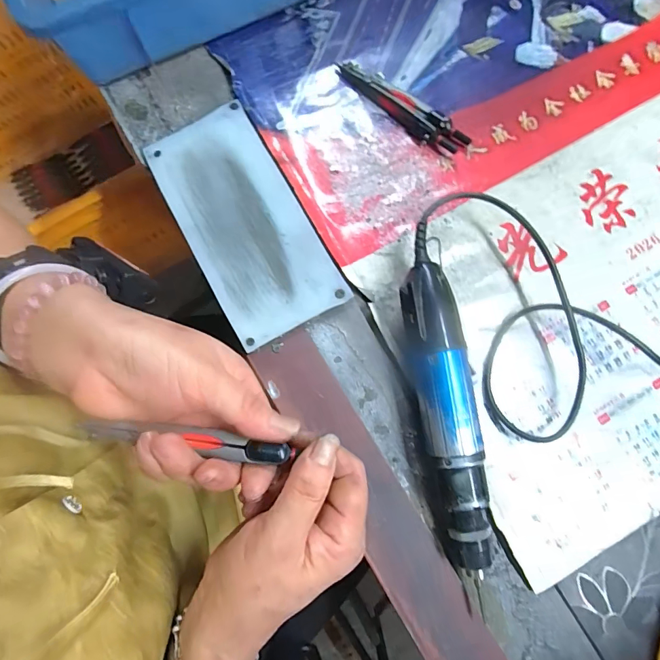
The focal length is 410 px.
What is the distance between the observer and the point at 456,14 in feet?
1.251

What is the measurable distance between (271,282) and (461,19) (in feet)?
1.009

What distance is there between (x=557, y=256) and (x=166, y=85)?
37.1cm

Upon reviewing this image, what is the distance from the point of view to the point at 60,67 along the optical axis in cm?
65.4

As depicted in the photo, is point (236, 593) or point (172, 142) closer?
point (236, 593)

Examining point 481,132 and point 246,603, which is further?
point 481,132

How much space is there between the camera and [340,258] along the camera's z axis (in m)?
0.332

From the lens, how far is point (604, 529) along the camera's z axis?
0.298m

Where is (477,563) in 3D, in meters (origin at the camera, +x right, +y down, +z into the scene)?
(0.097, 0.154, 0.271)

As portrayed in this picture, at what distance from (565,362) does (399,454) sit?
0.150m

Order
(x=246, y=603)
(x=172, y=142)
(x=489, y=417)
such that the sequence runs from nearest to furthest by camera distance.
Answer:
1. (x=246, y=603)
2. (x=489, y=417)
3. (x=172, y=142)

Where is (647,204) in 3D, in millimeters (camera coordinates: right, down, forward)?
(269, -107, 348)

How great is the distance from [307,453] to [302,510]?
2.8 centimetres

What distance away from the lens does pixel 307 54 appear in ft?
1.223

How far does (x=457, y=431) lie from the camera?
0.890 ft

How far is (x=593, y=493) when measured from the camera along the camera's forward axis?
0.304 metres

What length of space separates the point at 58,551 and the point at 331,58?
0.419 m

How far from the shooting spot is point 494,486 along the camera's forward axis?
30.2 cm

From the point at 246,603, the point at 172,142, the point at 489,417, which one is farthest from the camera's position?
the point at 172,142

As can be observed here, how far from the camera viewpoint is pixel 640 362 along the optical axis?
1.059 feet

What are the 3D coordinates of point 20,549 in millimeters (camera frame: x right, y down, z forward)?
(-145, 102, 191)

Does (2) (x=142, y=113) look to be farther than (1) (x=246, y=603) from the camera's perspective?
Yes

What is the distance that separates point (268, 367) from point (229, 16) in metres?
0.307
